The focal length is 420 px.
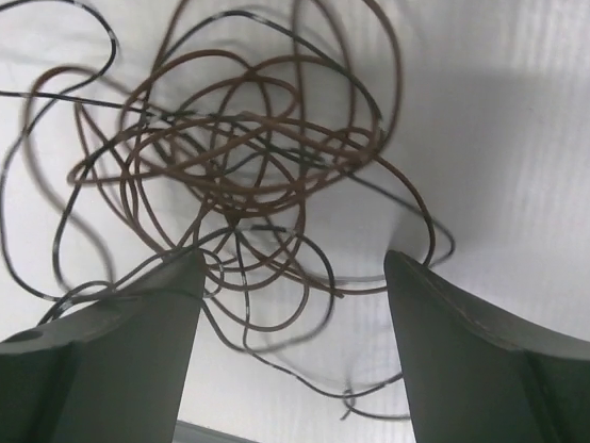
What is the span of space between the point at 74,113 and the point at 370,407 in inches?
7.34

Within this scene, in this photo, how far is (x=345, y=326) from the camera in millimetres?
179

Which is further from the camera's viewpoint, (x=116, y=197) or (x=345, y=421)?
(x=345, y=421)

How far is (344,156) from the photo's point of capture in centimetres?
14.2

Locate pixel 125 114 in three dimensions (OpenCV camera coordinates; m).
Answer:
(-0.067, -0.043, 0.165)

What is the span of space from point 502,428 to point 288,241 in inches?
4.25

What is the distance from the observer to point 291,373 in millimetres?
204

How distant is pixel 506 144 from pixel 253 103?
0.082 meters

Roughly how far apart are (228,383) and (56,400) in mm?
172

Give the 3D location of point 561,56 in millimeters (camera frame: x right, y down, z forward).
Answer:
(71, -44, 109)

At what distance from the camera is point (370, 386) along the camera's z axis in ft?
0.631

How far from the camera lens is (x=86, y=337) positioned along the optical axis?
2.97 inches

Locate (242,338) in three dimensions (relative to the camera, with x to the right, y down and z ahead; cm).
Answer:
(-2.5, 5.6, 20.3)

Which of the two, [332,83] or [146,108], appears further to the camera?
[146,108]

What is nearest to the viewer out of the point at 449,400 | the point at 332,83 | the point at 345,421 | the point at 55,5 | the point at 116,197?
the point at 449,400

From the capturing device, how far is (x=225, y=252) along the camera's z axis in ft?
0.590

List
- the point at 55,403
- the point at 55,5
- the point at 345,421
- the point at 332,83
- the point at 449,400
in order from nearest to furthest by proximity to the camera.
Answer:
the point at 55,403 < the point at 449,400 < the point at 332,83 < the point at 55,5 < the point at 345,421

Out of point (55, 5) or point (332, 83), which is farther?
point (55, 5)

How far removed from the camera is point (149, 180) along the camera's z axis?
176mm

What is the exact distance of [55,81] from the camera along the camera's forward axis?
6.68 inches

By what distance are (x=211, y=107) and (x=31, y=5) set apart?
8.2 centimetres

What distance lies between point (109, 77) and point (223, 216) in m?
0.069

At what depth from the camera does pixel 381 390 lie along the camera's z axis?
191 millimetres
